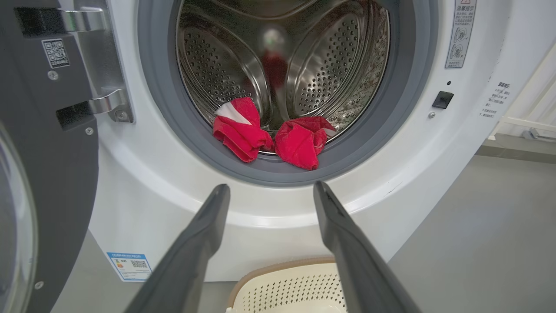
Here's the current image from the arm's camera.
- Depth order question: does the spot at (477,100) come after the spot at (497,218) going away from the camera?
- No
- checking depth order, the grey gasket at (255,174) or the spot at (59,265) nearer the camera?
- The spot at (59,265)
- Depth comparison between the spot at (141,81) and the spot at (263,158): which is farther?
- The spot at (263,158)
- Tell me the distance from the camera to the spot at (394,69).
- 26.3cm
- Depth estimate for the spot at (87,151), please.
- 19.2cm
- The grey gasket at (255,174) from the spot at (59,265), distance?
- 22.3cm
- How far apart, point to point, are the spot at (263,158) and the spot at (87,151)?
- 21.3cm
